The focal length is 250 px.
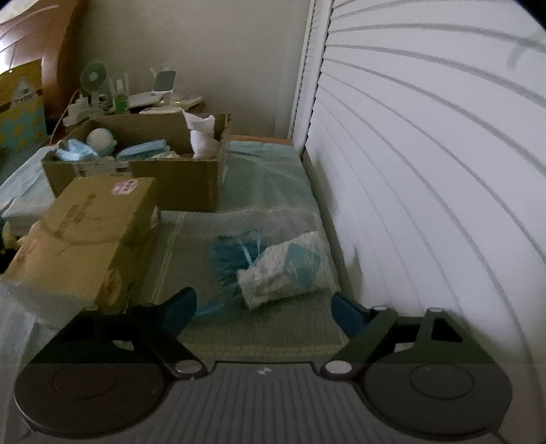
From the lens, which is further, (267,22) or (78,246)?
(267,22)

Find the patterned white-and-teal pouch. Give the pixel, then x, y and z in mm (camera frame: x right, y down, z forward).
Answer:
(283, 270), at (14, 25, 179)

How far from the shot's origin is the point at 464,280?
92 mm

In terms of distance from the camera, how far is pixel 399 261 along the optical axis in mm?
153

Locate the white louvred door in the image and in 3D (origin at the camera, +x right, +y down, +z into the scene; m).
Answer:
(427, 171), at (0.098, -0.038, 0.127)

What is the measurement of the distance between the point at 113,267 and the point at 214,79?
0.885m

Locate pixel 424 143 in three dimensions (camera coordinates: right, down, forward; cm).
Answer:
(9.9, -5.6, 12.7)

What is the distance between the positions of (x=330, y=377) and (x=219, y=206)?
238mm

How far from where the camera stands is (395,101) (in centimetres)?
15.6

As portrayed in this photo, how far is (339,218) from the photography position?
0.893 feet

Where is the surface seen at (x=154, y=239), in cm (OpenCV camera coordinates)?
(-10.4, 0.5, 22.4)

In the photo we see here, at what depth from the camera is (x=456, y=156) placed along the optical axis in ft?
0.328

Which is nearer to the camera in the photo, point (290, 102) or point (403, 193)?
point (403, 193)

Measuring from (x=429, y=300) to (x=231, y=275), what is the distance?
0.141 metres

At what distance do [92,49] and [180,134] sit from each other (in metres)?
0.867

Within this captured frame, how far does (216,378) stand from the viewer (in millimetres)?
51

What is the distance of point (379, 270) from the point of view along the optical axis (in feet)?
0.584

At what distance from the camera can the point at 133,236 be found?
6.73 inches

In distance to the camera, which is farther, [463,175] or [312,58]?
[312,58]
